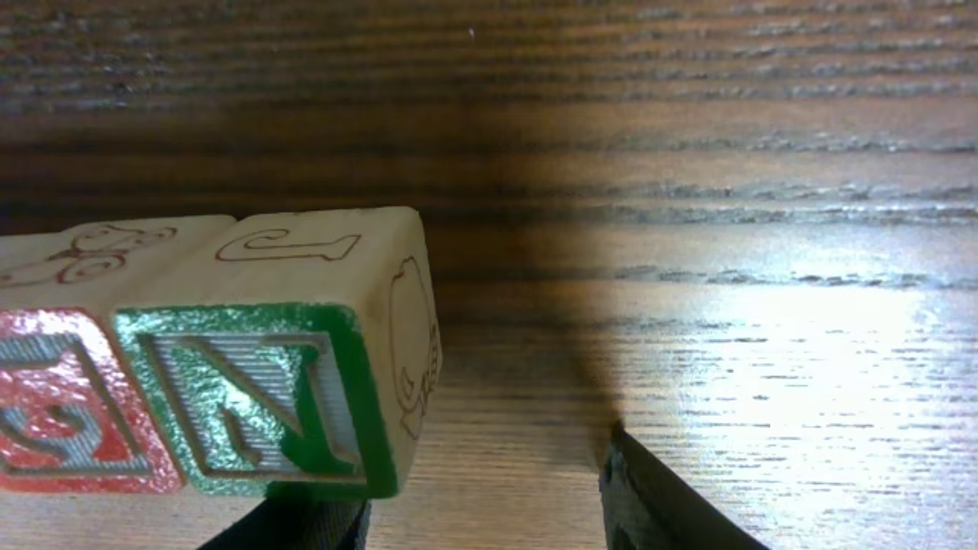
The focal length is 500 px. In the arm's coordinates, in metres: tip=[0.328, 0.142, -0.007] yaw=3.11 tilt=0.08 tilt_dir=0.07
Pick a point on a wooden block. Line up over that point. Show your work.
Wooden block: pixel (283, 349)
Spot straight below the gripper: (485, 437)
Error right in the picture ~ -0.020 m
Error up in the picture ~ 0.040 m
Picture right, in the arm's axes = (cos(yaw), sin(yaw)) = (cos(3.11), sin(3.11)) = (-1.000, 0.032)
Picture up, in the arm's axes = (-sin(yaw), cos(yaw)) = (-0.032, -1.000)
Move = error right * picture right + error up * picture up = -0.020 * (-1.000, 0.032) + 0.040 * (-0.032, -1.000) = (0.019, -0.041) m
New position = tip + move = (0.328, 0.142) + (0.019, -0.041) = (0.347, 0.101) m
Length of the move = sqrt(0.019**2 + (-0.041)**2) = 0.045 m
Already lined up (within 0.02 m)? 0.045 >= 0.02, so no
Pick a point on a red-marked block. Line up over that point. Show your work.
Red-marked block: pixel (80, 437)
Spot straight below the gripper: (485, 437)
Error right in the picture ~ -0.051 m
Error up in the picture ~ 0.024 m
Picture right, in the arm's axes = (cos(yaw), sin(yaw)) = (cos(3.11), sin(3.11)) = (-1.000, 0.032)
Picture up, in the arm's axes = (-sin(yaw), cos(yaw)) = (-0.032, -1.000)
Move = error right * picture right + error up * picture up = -0.051 * (-1.000, 0.032) + 0.024 * (-0.032, -1.000) = (0.050, -0.026) m
New position = tip + move = (0.328, 0.142) + (0.050, -0.026) = (0.378, 0.116) m
Length of the move = sqrt(0.050**2 + (-0.026)**2) = 0.056 m
Already lined up (within 0.02 m)? 0.056 >= 0.02, so no
